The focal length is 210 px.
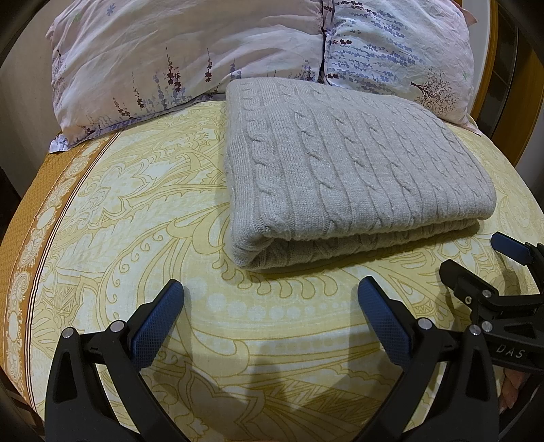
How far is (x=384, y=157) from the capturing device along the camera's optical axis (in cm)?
11.4

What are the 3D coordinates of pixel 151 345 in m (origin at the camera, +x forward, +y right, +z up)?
(0.066, -0.050, -0.053)

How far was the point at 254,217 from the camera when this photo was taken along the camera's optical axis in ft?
0.284

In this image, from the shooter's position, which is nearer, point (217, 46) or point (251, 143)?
point (251, 143)

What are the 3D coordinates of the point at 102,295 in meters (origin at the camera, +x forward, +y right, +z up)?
(0.102, -0.115, -0.052)

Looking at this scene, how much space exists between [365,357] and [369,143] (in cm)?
12.8

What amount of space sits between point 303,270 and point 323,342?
0.144ft

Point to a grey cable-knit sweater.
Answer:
[343, 169]

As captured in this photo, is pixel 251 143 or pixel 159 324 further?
pixel 251 143

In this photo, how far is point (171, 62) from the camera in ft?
0.692

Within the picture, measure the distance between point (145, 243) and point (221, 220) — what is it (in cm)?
5.9

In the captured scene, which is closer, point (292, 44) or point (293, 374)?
point (293, 374)

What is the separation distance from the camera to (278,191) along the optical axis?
91 mm

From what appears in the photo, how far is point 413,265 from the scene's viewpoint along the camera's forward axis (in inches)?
4.65

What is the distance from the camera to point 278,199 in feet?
0.289

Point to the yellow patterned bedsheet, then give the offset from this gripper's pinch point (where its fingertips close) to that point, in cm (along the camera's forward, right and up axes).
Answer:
[142,211], offset (1.8, -10.4, 4.2)

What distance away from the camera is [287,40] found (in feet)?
0.743

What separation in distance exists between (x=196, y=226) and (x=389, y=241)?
12.9cm

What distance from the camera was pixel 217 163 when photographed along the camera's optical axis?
0.184 meters
